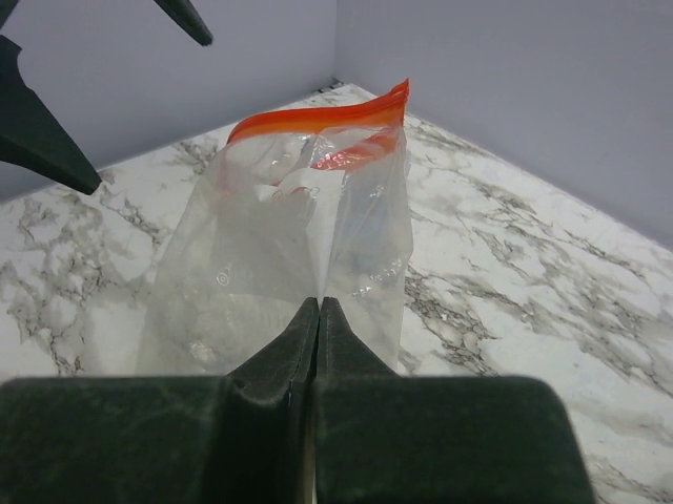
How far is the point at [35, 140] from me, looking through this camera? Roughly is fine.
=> About 0.18 m.
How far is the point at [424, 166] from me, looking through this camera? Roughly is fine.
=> About 0.61 m.
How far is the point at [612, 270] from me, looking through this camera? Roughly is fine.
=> About 0.48 m.
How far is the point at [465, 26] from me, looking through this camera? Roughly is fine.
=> About 0.59 m.
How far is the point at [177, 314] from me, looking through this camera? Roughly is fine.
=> About 0.41 m.
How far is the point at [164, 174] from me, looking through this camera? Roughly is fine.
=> About 0.56 m.
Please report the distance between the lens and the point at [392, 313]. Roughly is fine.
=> About 0.42 m.
